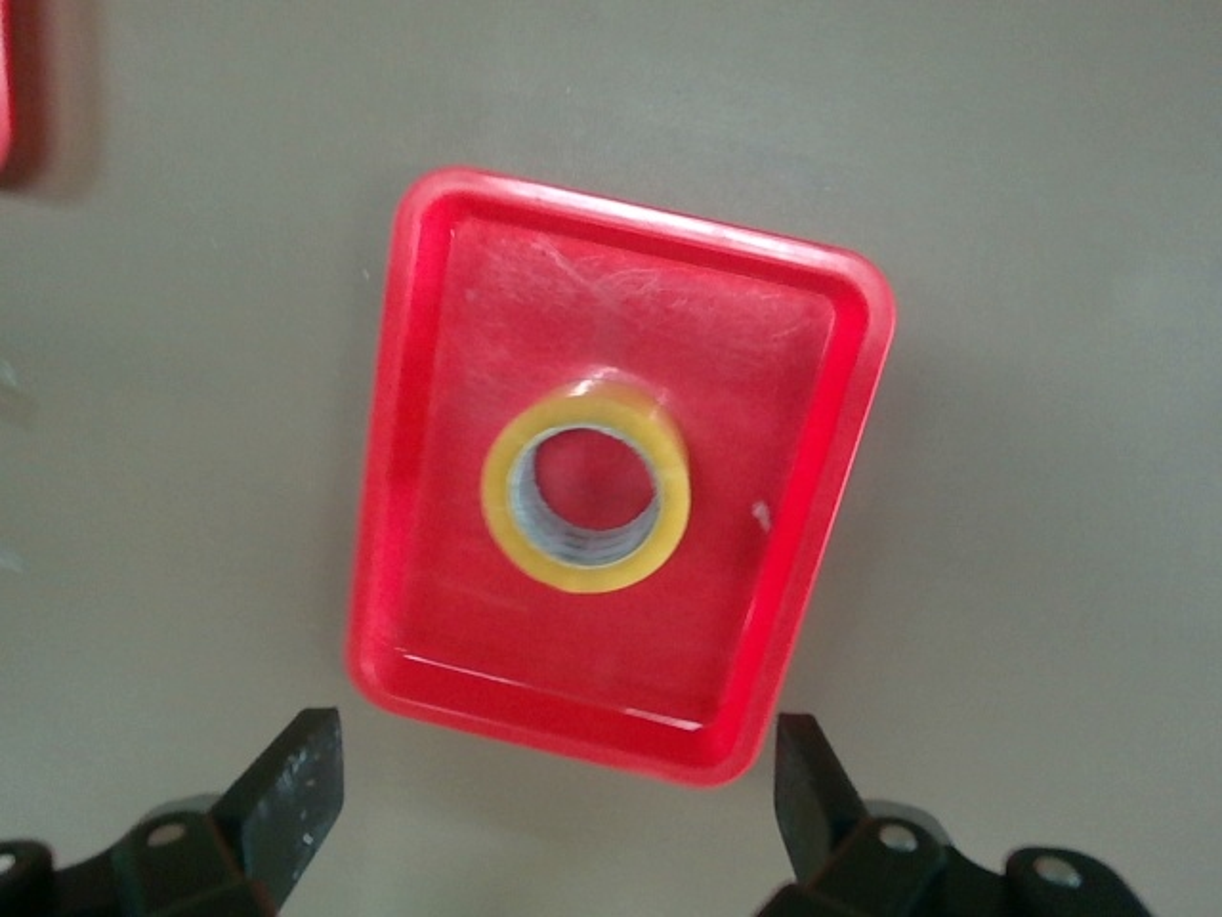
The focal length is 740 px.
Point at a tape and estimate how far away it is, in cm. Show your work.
Pixel: (575, 558)
Edges: (481, 495), (688, 479)
Apparent size = √((688 − 481)² + (495 − 479)²) = 208 px
Real size ≈ 11.3 cm
Distance from the camera = focal length × real size / apparent size = 740 × 11.3 / 208 = 40.2 cm
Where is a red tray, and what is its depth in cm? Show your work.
Pixel: (527, 287)
Edges: (539, 748), (658, 212)
Apparent size = √((658 − 539)² + (748 − 212)²) = 549 px
Real size ≈ 32.9 cm
Distance from the camera = focal length × real size / apparent size = 740 × 32.9 / 549 = 44.3 cm
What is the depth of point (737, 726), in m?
0.46
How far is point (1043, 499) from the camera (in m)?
0.42
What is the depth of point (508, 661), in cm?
48.6
